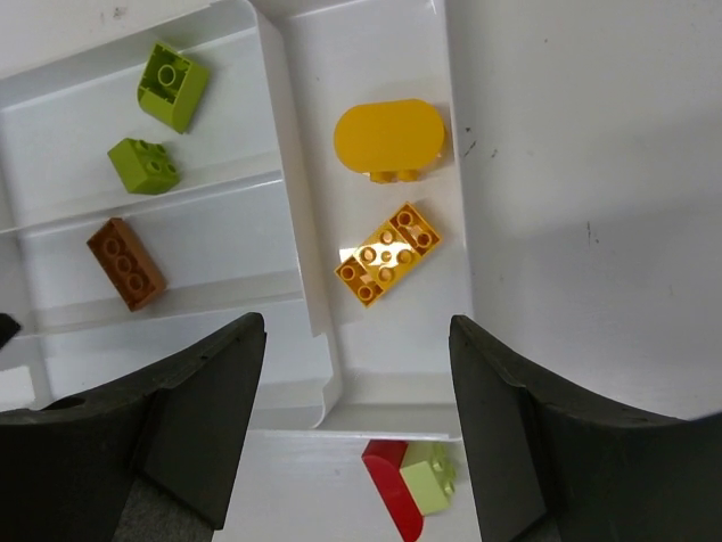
Depth to the spot at [552, 343], please. Give it in centimetres. Tell me briefly.
26.8 cm from the camera.

Depth to the spot at [195, 374], please. Give it in centimetres. Tell me briefly.
9.5 cm from the camera.

Depth to the spot at [231, 418], please. Give it in centimetres. Tell me briefly.
11.8 cm from the camera.

Depth to the spot at [419, 331], please. Give it in centimetres. Tell me briefly.
28.9 cm from the camera.

Depth to the spot at [65, 112], please. Give it in centimetres. Tell me briefly.
34.2 cm from the camera.

Depth to the spot at [97, 235], please. Give it in centimetres. Tell me briefly.
33.0 cm from the camera.

What distance separates the spot at [149, 215] from the camera? Give it in centimetres. Tell me briefly.
Roughly 33.1 cm.

The spot at [149, 215] is how far from the spot at [195, 374]? Give it in centimetres. Tell me briefly.
I'd say 27.3 cm.

